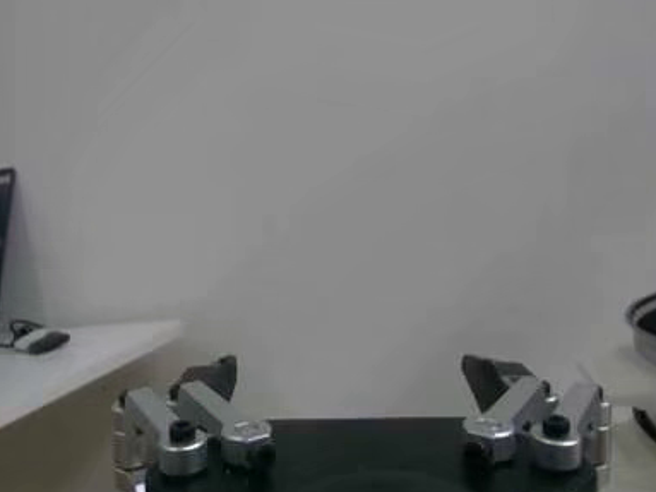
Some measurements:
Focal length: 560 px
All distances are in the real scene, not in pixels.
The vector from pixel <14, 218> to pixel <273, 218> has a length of 15 in.
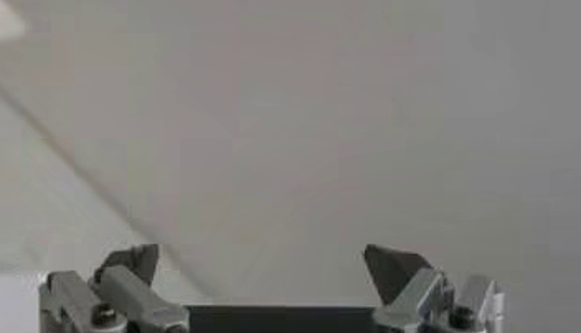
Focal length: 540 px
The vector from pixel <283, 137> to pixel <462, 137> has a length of 7 in.
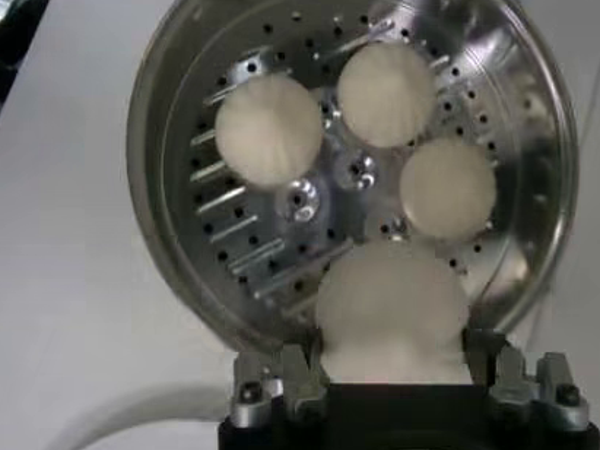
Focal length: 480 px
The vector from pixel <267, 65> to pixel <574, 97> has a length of 16 in.
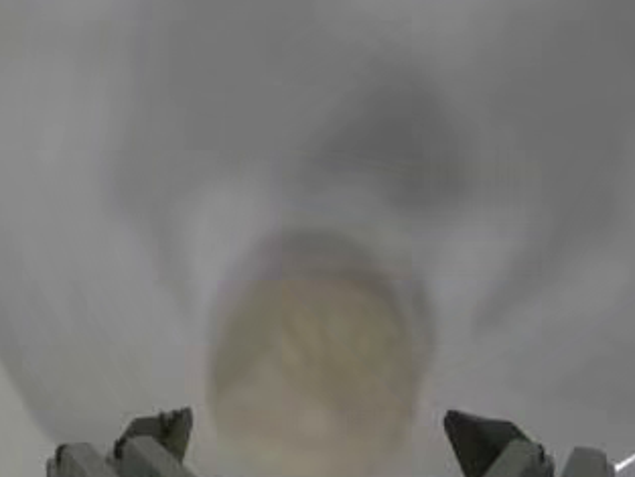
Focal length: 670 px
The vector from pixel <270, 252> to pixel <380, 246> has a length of 2 in.
